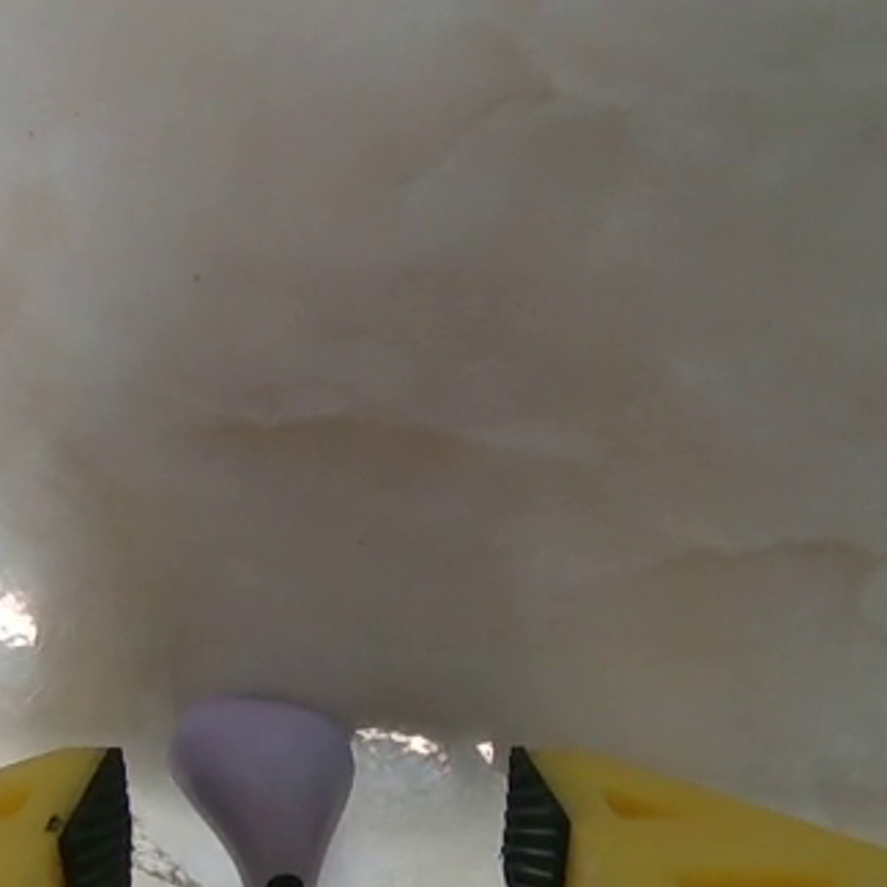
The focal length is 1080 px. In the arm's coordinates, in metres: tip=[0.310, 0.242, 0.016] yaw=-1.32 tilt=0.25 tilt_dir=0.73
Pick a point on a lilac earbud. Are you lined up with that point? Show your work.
Lilac earbud: at (266, 767)
Spot straight below the gripper: (319, 801)
Offset right in the picture ≈ -0.005 m
Offset up in the picture ≈ 0.002 m
Picture right, in the arm's axes = (cos(yaw), sin(yaw)) = (cos(-1.32), sin(-1.32)) = (0.248, -0.969)
Picture up, in the arm's axes = (-sin(yaw), cos(yaw)) = (0.969, 0.248)
Move = offset right · picture right + offset up · picture up = -0.005 · (0.248, -0.969) + 0.002 · (0.969, 0.248) = (0.001, 0.005) m
Goal = tip + move = (0.310, 0.242) + (0.001, 0.005) = (0.311, 0.247) m
Length of the move = √(0.001² + 0.005²) = 0.005 m
Lined up (within 0.02 m)? 0.005 < 0.02, so yes
